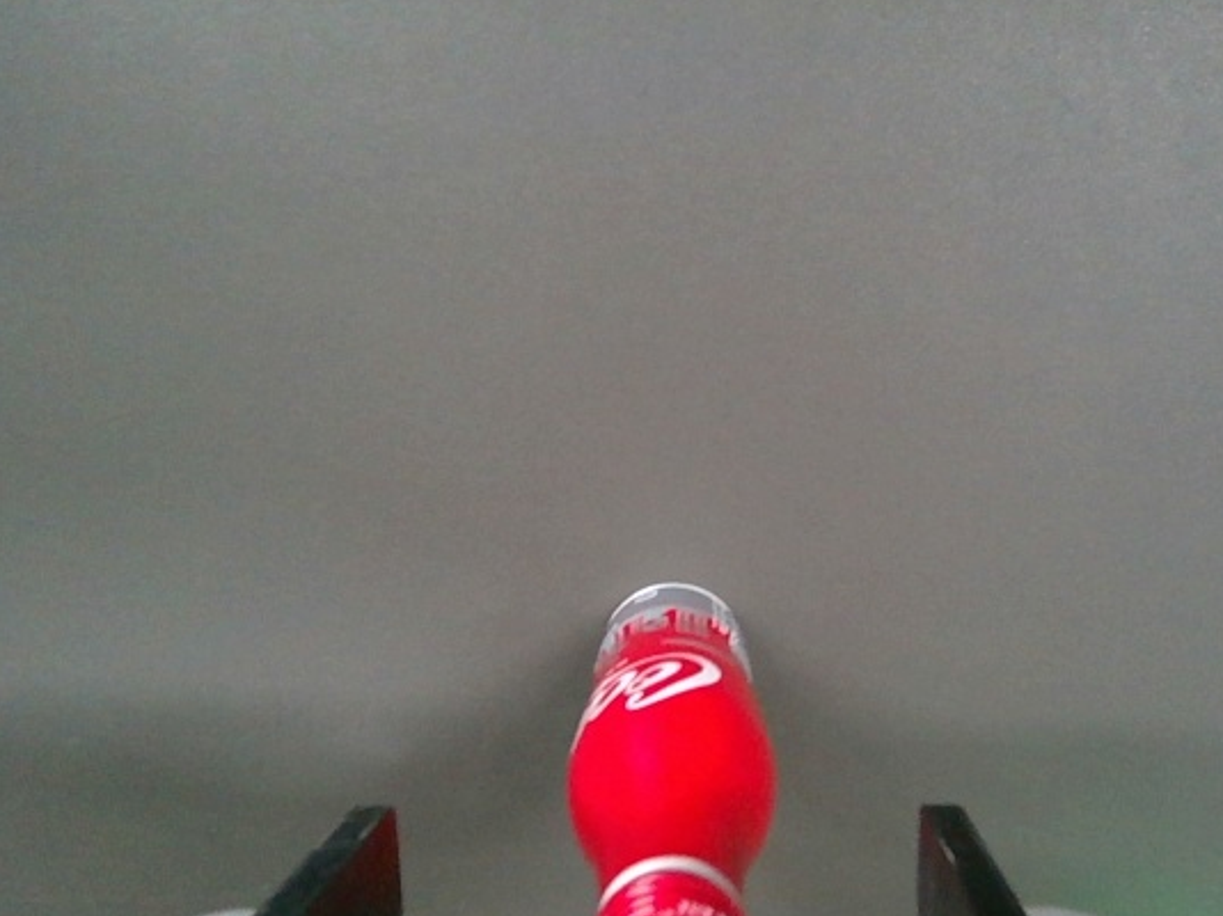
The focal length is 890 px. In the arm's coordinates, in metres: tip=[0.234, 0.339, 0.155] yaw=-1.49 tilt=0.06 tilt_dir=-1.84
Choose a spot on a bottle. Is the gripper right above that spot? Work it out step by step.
Bottle: at (672, 775)
Spot straight below the gripper: (650, 733)
Offset right in the image ≈ 0.005 m
Offset up in the image ≈ -0.005 m
Image right, in the arm's axes = (cos(yaw), sin(yaw)) = (cos(-1.49), sin(-1.49)) = (0.081, -0.997)
Image up, in the arm's axes = (-sin(yaw), cos(yaw)) = (0.997, 0.081)
Move = offset right × image right + offset up × image up = 0.005 × (0.081, -0.997) + (-0.005) × (0.997, 0.081) = (-0.005, -0.005) m
Goal = tip + move = (0.234, 0.339) + (-0.005, -0.005) = (0.229, 0.334) m
Length of the move = √((-0.005)² + (-0.005)²) = 0.007 m
Lined up (within 0.02 m)? 0.007 < 0.02, so yes
